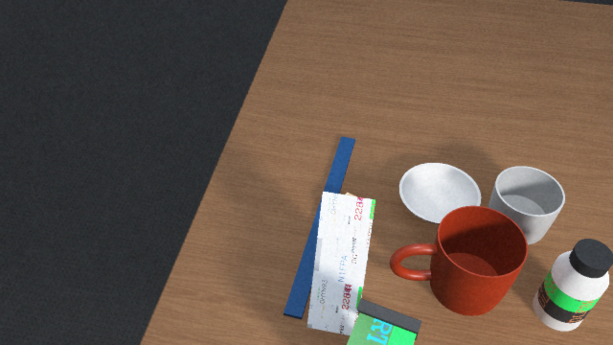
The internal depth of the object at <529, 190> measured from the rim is 4.1 centimeters.
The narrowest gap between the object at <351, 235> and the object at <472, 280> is 2.0 centimeters.
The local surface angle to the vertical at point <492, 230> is 1°.
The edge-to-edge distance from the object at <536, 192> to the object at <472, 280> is 3.2 centimeters.
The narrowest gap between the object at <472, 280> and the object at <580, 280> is 2.5 centimeters.
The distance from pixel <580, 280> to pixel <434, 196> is 18.3 centimeters.
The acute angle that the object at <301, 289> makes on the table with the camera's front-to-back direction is 15°.
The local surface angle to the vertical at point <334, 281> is 29°.
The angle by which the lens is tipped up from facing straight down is 43°.
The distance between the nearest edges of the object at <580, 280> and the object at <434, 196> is 9.2 centimeters.
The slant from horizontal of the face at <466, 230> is 87°.
